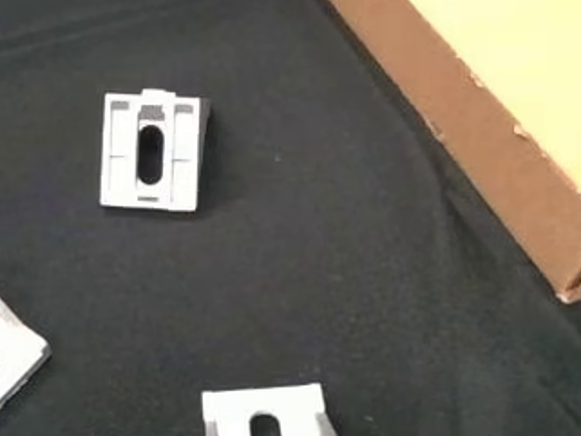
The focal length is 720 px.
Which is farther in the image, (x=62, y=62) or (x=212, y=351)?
(x=62, y=62)

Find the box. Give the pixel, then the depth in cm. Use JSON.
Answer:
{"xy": [449, 113], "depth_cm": 27.3}

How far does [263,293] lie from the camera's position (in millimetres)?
238

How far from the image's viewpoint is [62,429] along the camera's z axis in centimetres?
20.4

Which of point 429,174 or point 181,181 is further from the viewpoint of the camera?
point 429,174

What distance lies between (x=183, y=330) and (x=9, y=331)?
0.055 meters

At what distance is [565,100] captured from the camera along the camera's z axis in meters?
0.307

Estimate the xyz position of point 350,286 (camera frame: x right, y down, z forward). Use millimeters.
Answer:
(19, 23, 244)

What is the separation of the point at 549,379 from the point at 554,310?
0.025m

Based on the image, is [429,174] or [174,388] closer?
[174,388]

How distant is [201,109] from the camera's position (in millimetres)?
251

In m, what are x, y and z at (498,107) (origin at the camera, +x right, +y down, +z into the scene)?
(0.068, -0.036, 0.246)

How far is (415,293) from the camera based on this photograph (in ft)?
0.803

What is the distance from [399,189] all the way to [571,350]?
7.8 centimetres

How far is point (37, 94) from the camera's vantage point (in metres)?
0.281

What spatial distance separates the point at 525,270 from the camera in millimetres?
255

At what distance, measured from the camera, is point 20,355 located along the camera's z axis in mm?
210

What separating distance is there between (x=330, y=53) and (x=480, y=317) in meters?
0.132
